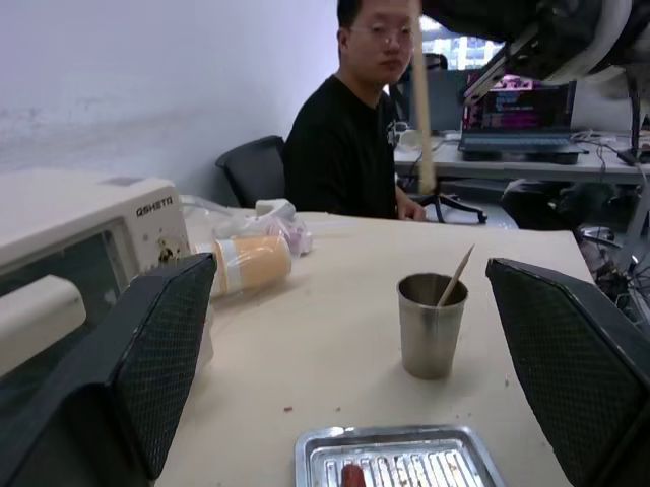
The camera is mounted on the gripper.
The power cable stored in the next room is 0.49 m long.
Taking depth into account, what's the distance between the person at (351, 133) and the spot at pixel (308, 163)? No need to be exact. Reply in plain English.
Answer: Around 12 cm, point to point.
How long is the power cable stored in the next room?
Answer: 0.49 m
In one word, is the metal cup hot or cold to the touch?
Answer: Unknown
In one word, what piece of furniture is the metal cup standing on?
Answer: Table
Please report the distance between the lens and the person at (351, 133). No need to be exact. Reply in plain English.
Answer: The depth is 93 cm.
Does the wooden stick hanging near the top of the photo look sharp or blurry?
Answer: It looks blurry.
